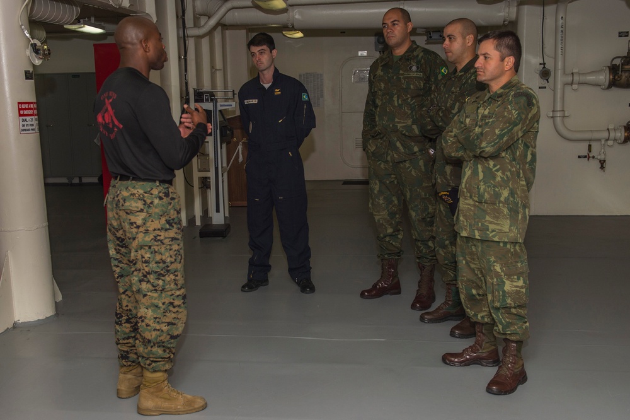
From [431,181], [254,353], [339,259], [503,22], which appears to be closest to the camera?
[254,353]

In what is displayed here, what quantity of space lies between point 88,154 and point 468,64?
800cm

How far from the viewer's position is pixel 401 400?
2.72 metres

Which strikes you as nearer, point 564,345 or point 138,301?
point 138,301

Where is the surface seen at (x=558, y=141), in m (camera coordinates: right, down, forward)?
(2.75, -0.77, 6.73)

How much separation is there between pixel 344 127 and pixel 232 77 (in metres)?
2.13

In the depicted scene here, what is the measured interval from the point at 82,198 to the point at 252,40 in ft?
18.6

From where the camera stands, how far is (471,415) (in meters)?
2.59

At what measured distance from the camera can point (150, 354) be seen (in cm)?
257

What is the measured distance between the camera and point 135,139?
247 cm

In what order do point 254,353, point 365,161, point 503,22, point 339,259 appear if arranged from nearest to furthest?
point 254,353, point 339,259, point 503,22, point 365,161

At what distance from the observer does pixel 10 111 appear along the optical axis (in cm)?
355

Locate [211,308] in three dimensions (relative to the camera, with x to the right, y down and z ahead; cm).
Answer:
(-69, 66, 400)

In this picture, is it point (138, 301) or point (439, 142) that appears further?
point (439, 142)

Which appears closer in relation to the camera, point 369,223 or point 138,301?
point 138,301

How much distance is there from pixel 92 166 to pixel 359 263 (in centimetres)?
649

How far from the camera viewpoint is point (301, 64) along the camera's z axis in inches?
373

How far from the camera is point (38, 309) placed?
377cm

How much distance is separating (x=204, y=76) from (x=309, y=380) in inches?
194

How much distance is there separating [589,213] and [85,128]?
765 cm

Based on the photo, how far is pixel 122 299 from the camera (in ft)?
8.77

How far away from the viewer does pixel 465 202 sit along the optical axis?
9.18 ft

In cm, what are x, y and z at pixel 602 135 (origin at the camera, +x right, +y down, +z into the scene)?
(317, -82, 659)
